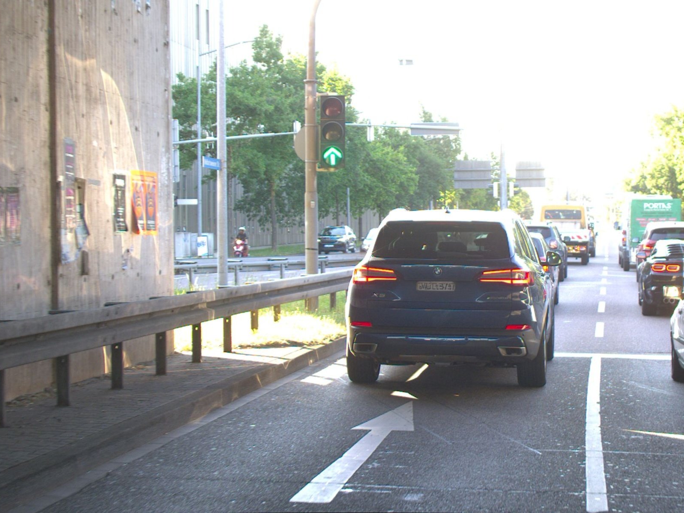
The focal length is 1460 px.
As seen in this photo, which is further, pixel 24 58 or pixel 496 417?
pixel 496 417

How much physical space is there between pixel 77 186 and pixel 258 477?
4596mm

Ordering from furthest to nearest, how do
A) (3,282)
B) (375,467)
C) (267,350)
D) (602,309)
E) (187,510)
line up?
(602,309), (267,350), (3,282), (375,467), (187,510)

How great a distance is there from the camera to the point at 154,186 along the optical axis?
1531 cm

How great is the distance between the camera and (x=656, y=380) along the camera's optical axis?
15.5 m

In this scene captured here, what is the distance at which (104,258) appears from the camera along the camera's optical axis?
543 inches

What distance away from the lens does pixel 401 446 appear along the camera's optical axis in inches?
413

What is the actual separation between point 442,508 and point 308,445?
2.39m

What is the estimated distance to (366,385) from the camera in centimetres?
1409

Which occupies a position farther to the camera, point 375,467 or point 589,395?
point 589,395

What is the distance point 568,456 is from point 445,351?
3186mm

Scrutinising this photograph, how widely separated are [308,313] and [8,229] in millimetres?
11025

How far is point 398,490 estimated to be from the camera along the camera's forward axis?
869 cm

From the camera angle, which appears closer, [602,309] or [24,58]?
[24,58]

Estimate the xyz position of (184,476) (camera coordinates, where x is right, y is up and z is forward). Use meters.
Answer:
(-0.99, -1.37, 9.20)

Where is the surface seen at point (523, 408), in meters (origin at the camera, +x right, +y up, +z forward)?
(1.61, -1.33, 12.93)

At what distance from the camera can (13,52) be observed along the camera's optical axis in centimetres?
1151

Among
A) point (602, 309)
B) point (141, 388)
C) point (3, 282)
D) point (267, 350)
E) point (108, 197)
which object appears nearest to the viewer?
point (3, 282)

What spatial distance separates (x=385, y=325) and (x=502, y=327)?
108 cm

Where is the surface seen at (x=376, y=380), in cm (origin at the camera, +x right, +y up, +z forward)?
(34, -120, 1427)

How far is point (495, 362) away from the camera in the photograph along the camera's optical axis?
13384mm

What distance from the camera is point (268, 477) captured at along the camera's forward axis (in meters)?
9.22

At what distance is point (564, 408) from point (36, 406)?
15.1ft
